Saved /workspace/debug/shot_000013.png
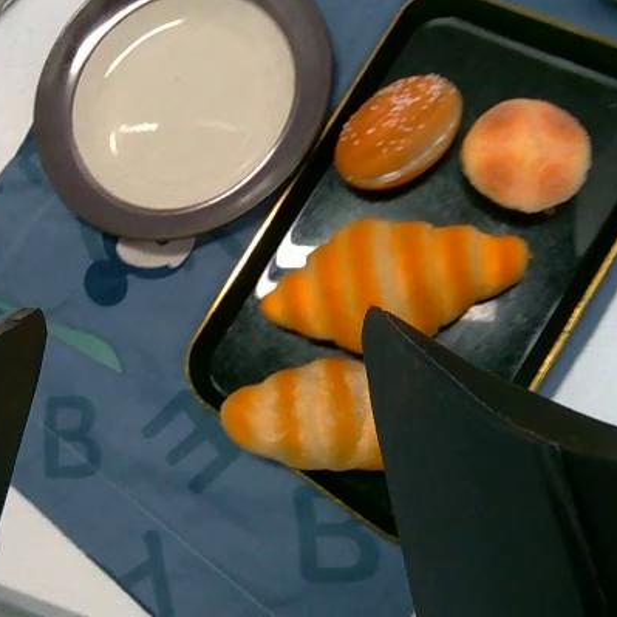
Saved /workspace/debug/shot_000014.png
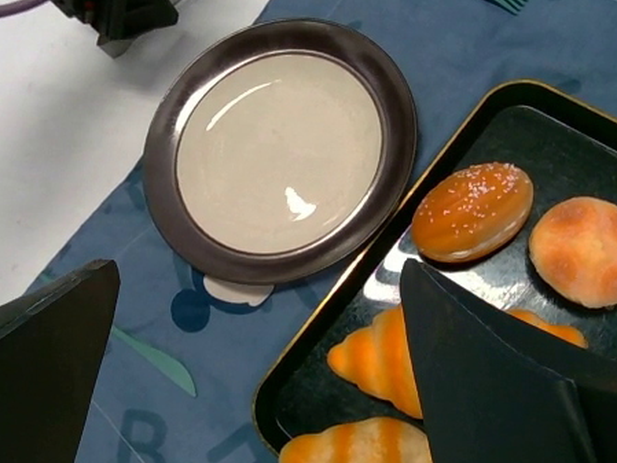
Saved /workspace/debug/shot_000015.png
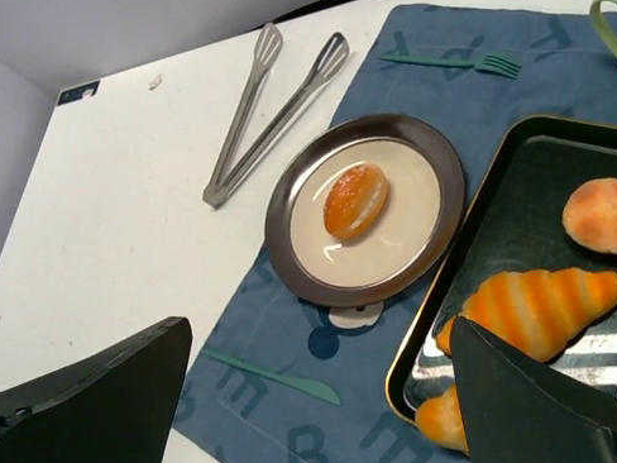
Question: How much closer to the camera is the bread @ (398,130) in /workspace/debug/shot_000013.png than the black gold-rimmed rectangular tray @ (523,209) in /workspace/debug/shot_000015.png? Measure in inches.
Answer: 4.5

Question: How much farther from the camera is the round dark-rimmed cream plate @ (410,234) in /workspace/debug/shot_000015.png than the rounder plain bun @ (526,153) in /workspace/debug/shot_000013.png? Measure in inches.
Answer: 6.4

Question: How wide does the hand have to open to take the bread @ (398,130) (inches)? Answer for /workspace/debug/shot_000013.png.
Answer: 2.2

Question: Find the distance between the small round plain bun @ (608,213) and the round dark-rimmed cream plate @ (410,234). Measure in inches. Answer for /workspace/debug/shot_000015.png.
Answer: 7.0

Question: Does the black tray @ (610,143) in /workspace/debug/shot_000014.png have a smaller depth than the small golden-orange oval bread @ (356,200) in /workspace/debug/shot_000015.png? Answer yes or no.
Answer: yes

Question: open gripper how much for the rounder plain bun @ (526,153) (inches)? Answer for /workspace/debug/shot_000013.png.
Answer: 2.7

